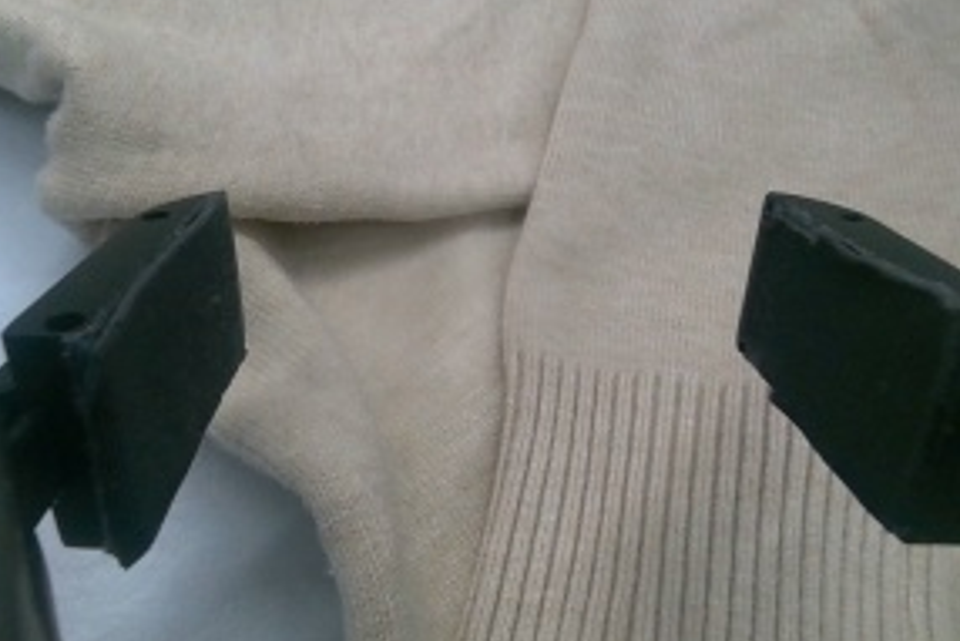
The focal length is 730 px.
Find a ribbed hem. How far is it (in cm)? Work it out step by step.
Pixel: (693, 585)
Edges: (493, 524), (926, 572)
Size in the image = √((926 - 493)² + (572 - 524)²) = 436 px
True size ≈ 7.4 cm
Distance = focal length × true size / size in the image = 730 × 7.4 / 436 = 12.4 cm
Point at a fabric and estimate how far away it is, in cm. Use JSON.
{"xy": [495, 99], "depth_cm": 18.3}
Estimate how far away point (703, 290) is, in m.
0.163
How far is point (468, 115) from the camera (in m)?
0.178
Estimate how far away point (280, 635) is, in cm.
12.2
